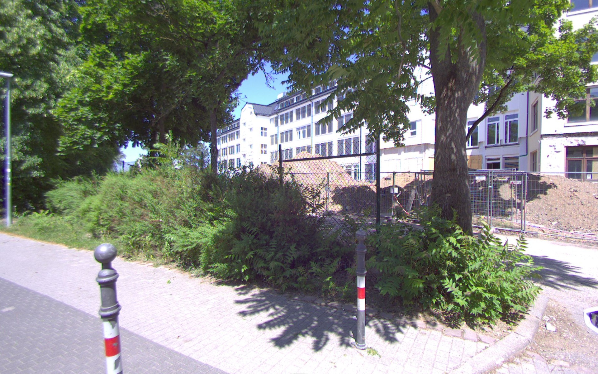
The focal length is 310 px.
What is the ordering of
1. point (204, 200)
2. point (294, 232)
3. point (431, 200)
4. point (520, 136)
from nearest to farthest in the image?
point (431, 200) → point (294, 232) → point (204, 200) → point (520, 136)

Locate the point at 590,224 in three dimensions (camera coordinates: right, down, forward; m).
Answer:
(11.18, 1.31, 11.87)

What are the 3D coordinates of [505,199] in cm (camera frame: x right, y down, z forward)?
(916, 44, 1375)

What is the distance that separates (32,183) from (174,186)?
12.1 m

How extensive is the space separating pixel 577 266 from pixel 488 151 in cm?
3033

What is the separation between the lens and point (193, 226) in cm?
515

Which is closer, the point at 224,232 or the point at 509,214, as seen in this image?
the point at 224,232

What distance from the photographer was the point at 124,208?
6.27m

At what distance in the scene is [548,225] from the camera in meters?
12.0

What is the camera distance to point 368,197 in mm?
15989

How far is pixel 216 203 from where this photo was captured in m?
5.43

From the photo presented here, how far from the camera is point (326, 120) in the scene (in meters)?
4.17

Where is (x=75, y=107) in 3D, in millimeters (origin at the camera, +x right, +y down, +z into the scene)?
(-6664, -2315, 9035)

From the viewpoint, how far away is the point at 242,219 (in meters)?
4.84

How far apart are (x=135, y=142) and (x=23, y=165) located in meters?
3.77

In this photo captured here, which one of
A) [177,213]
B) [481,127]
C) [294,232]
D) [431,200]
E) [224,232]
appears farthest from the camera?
[481,127]

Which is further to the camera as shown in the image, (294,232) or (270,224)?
(294,232)

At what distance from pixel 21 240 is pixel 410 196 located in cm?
1294

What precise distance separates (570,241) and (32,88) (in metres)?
17.5

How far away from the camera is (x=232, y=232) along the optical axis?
485 centimetres

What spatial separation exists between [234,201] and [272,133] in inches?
2694

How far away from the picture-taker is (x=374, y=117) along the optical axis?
3211mm

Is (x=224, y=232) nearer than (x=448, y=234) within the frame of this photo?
No
